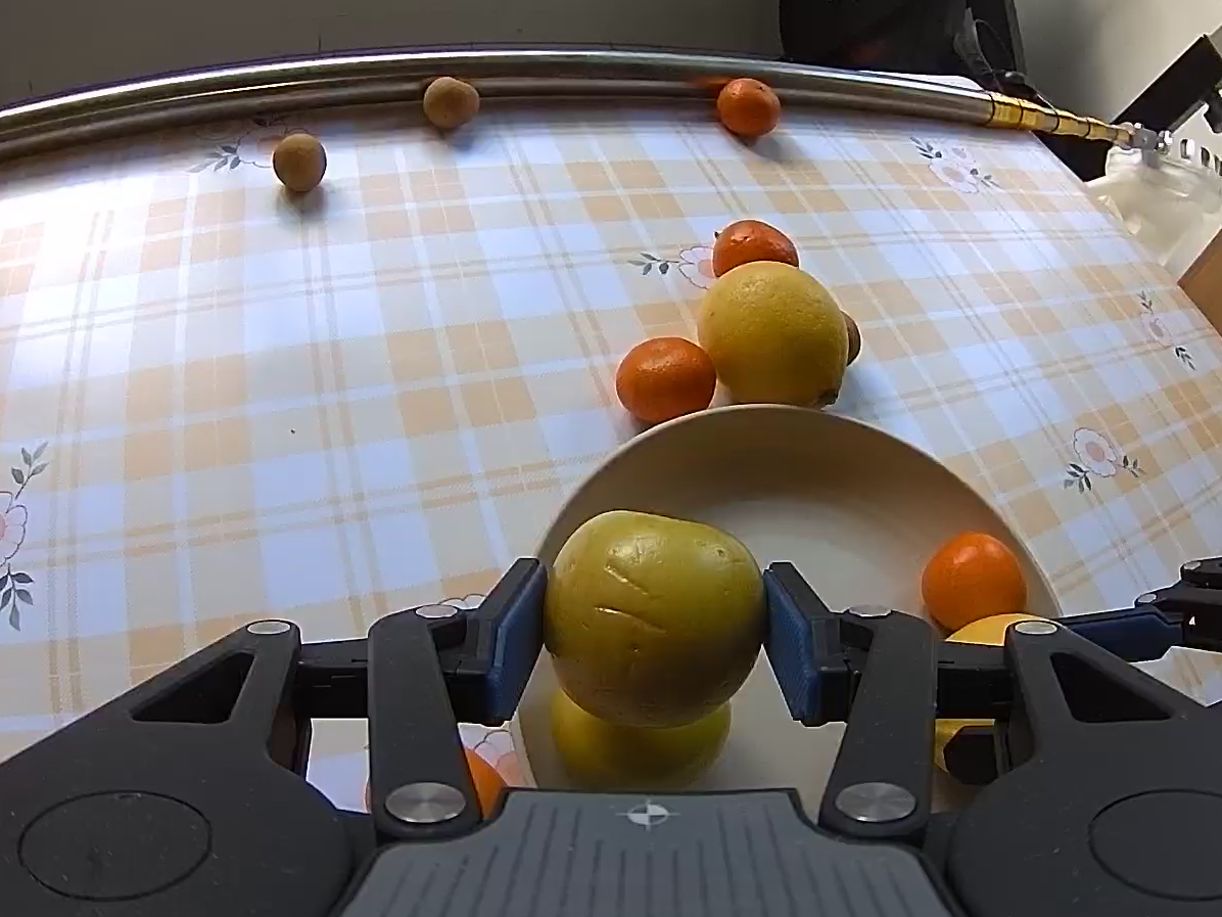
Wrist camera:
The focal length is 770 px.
Which direction, right or left, would a robot push the bowl near (826, 492) to get it to the lemon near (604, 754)?
=> left
In the robot's view, is the yellow-green fruit near (655, 607) narrower than 2in?
=> yep
Starting at the bowl near (826, 492) in the picture, would you move down or up to reach the lemon?
=> down
Which direction in the image, down or up, should the yellow-green fruit near (655, 607) be moved toward the lemon?
=> down
Would a robot that picked up the bowl near (826, 492) and carried it to the yellow-green fruit near (655, 607) need to move it farther from the camera or closer to the camera?
=> closer
